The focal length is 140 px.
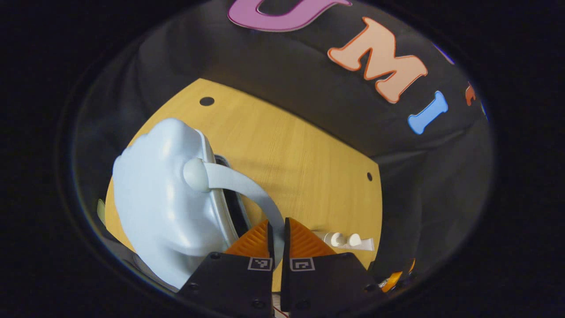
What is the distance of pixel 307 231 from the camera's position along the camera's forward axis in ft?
0.363

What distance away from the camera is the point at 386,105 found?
36.8 centimetres

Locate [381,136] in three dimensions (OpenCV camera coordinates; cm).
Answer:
(44.8, -13.1, 51.8)

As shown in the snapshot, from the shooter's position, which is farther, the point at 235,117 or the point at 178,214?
the point at 235,117

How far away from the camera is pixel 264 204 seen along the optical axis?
0.128 metres

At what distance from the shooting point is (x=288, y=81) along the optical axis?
398 mm

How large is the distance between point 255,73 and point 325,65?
0.235 metres

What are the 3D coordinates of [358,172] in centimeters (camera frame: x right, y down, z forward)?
(36.2, 5.4, 60.5)

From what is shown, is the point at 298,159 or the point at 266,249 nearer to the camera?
the point at 266,249

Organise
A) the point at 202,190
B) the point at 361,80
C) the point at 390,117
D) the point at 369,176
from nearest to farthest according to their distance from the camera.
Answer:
the point at 202,190
the point at 361,80
the point at 390,117
the point at 369,176

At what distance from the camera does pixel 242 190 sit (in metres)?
0.122

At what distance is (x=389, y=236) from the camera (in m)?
0.568

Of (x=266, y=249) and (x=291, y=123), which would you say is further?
(x=291, y=123)

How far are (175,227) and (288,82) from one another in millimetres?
500

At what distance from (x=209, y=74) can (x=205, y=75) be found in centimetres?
2.2

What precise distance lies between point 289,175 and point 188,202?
1.158ft

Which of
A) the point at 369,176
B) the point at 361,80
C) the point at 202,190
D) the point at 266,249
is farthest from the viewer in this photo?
the point at 369,176

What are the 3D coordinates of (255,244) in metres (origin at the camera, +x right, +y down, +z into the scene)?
(-0.021, 0.073, 0.091)

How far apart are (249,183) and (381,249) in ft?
2.921

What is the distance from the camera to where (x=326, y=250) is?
79 millimetres

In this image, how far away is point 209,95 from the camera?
436 mm

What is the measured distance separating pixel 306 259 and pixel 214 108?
0.522 metres

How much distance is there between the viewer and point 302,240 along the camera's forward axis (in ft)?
0.317
